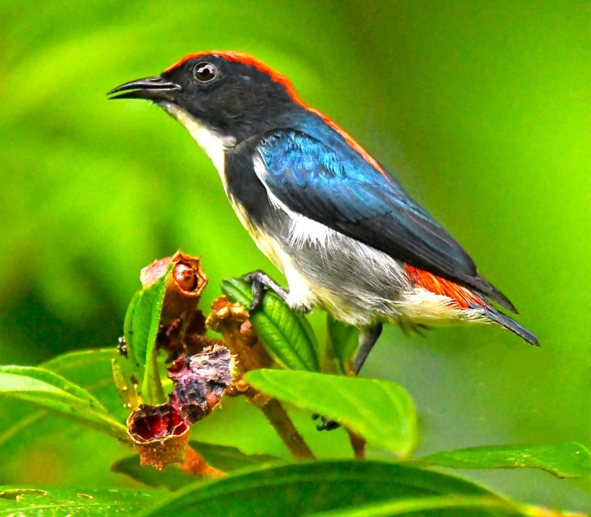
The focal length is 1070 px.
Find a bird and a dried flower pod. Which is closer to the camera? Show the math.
Bird: at (320, 205), depth ≈ 19.6 cm
Dried flower pod: at (201, 380), depth ≈ 15.2 cm
Comparison: 15.2 < 19.6
Closer: dried flower pod
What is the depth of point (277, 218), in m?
0.197
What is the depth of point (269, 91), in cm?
21.0
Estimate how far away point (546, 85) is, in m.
0.226
